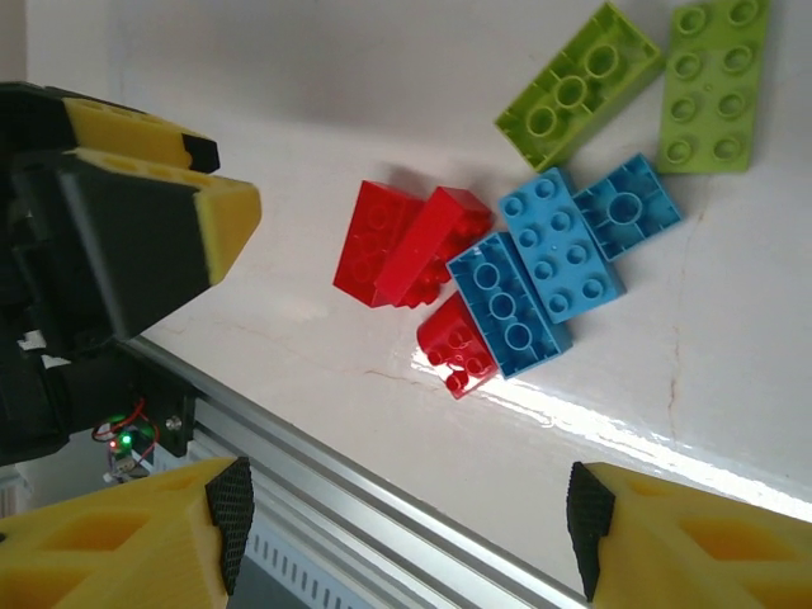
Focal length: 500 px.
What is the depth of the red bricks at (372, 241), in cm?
28.3
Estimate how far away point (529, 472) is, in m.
0.261
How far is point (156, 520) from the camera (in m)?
0.067
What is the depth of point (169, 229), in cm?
15.9
